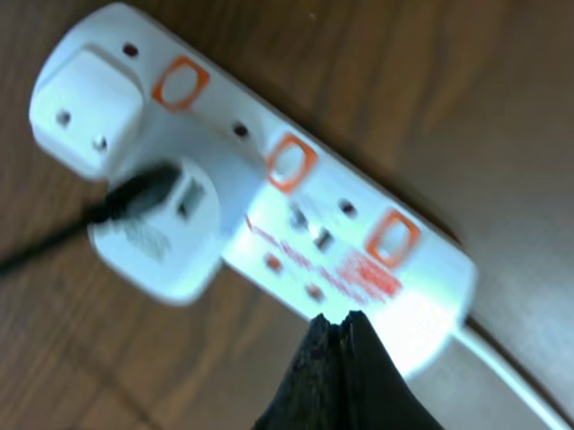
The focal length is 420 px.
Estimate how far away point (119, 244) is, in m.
0.151
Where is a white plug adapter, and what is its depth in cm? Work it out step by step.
Pixel: (87, 105)
Opposite edges: (45, 80), (129, 141)
Size in pixels = √((129 − 45)² + (141 − 80)²) = 104 px
Physical size ≈ 4.1 cm
Depth = focal length × physical size / size in pixels = 420 × 4.1 / 104 = 16.6 cm
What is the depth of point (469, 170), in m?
0.187
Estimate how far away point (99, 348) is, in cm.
23.4
